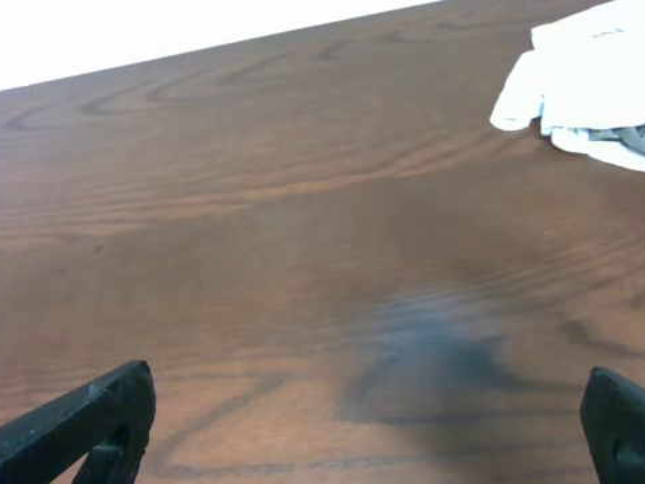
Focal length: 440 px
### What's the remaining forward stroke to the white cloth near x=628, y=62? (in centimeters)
35.6 centimeters forward.

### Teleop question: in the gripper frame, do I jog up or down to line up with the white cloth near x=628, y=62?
The gripper should go up.

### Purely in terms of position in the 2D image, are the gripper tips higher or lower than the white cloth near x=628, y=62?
In the 2D image, the gripper tips appear lower than the white cloth near x=628, y=62.

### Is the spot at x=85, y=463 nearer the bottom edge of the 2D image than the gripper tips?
Yes.

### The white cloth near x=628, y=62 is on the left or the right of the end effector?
That's right.

